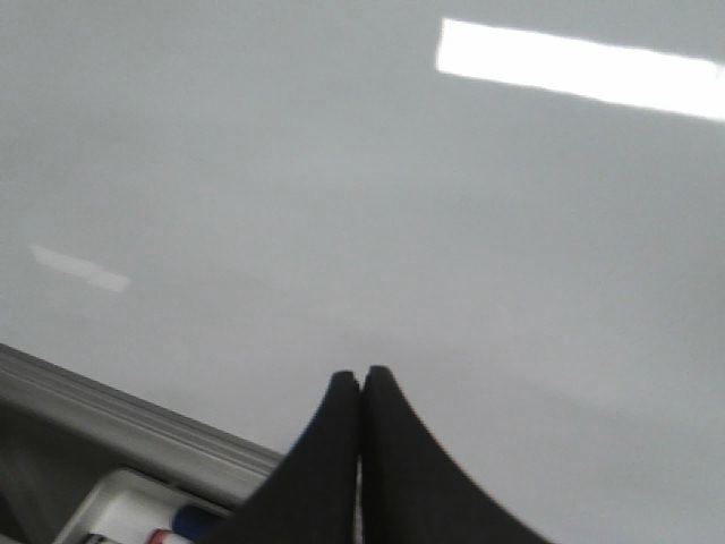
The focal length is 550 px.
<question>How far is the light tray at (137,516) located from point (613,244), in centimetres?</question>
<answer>29.3 cm</answer>
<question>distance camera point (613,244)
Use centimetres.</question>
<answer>19.0 cm</answer>
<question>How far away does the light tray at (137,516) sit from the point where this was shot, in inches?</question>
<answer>12.6 in</answer>
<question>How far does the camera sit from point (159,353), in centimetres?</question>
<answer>22.2 cm</answer>
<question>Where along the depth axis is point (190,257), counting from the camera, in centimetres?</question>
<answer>21.8 cm</answer>
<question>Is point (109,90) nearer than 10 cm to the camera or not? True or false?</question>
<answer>False</answer>
